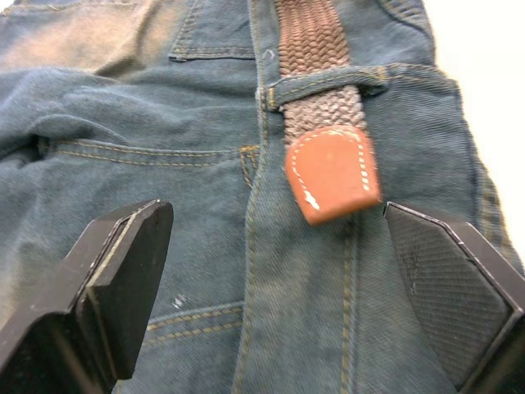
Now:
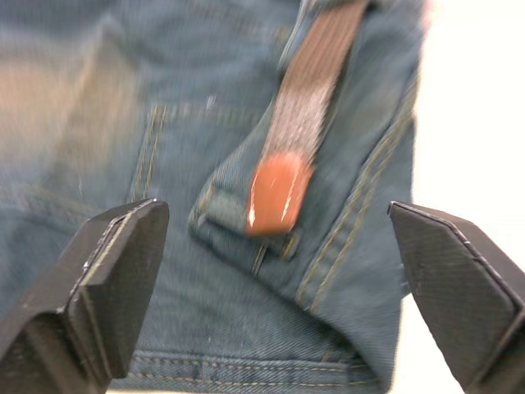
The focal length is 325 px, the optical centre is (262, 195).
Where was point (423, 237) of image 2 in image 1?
on the gripper
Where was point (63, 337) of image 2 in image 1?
on the gripper
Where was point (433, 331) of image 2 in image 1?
on the gripper
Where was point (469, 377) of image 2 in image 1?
on the gripper
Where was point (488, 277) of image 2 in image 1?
on the gripper
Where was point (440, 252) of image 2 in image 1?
on the gripper
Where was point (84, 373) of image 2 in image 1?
on the gripper
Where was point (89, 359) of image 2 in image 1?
on the gripper
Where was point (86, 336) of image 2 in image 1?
on the gripper
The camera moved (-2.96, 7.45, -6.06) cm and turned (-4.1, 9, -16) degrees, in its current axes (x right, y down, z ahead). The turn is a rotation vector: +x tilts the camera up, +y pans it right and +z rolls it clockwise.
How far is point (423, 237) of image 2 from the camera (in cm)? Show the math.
In image 1: it moves with the camera, so can't triangulate
Depth ≈ 8.6 cm
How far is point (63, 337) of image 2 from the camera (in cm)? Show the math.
In image 1: it moves with the camera, so can't triangulate
Depth ≈ 5.8 cm
